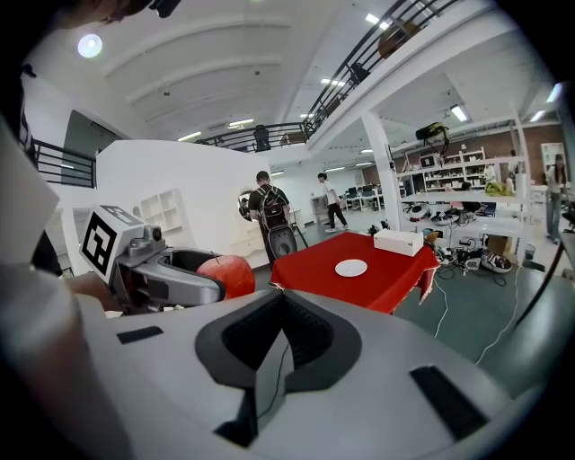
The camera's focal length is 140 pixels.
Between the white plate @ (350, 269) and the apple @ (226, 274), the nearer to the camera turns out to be the apple.
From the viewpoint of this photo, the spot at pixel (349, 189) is 21 ft away.
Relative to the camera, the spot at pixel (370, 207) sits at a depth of 21 ft.
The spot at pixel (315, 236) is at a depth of 13 ft.
